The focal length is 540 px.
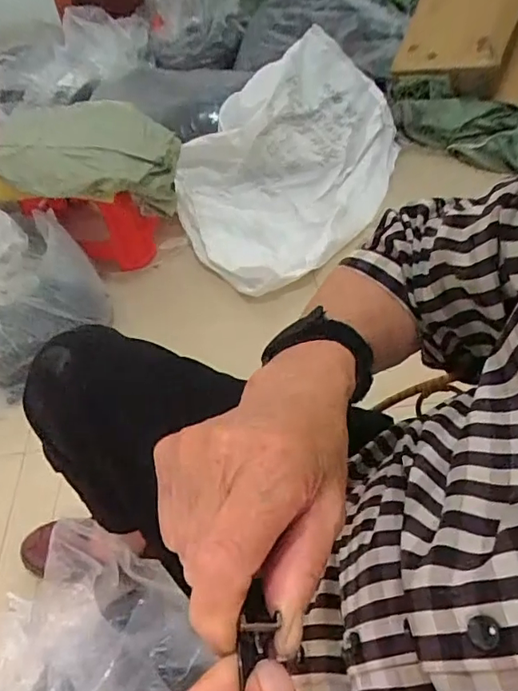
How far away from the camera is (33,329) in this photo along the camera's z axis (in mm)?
1076

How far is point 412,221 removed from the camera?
376mm

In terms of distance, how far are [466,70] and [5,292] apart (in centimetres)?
134.8

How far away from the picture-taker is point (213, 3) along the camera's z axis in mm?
1569

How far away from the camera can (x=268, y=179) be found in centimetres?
144.5

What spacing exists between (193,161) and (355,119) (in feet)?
1.559

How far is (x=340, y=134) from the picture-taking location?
148.5 centimetres

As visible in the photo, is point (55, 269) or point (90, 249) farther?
point (90, 249)

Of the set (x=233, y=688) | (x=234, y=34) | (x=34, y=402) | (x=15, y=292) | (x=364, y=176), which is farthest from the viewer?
(x=234, y=34)

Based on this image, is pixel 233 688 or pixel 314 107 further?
pixel 314 107

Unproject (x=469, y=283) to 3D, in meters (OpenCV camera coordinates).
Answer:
(0.123, -0.036, 0.312)

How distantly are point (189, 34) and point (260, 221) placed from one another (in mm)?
657

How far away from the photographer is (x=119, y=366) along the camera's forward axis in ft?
1.686

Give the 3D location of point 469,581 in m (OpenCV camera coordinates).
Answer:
(0.082, 0.092, 0.209)

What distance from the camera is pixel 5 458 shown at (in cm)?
103.1

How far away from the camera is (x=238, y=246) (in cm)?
131.5

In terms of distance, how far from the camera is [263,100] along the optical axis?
4.533 feet

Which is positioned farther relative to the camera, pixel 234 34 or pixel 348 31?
pixel 234 34

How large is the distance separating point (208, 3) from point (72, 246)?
876 millimetres

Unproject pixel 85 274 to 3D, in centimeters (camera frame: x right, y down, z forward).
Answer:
(-38.9, -15.8, 120.2)

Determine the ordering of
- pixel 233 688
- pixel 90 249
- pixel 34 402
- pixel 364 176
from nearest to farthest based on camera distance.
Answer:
pixel 233 688
pixel 34 402
pixel 90 249
pixel 364 176

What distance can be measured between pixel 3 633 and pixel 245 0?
1532mm

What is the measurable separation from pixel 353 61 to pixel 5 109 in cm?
108.7
